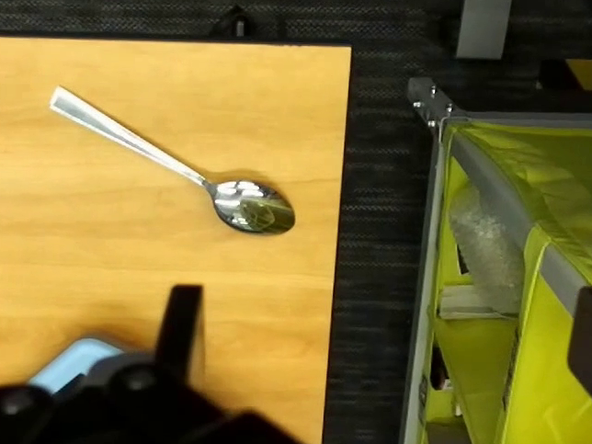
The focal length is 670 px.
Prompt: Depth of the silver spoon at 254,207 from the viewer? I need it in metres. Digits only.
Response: 0.507

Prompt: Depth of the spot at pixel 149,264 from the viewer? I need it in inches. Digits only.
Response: 20.8

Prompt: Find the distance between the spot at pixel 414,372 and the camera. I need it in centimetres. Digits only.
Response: 116.6

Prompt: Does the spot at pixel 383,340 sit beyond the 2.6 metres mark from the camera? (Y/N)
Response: N.

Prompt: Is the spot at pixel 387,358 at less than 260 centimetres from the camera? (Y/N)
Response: Y.

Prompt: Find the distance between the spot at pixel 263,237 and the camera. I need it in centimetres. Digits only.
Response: 52.0

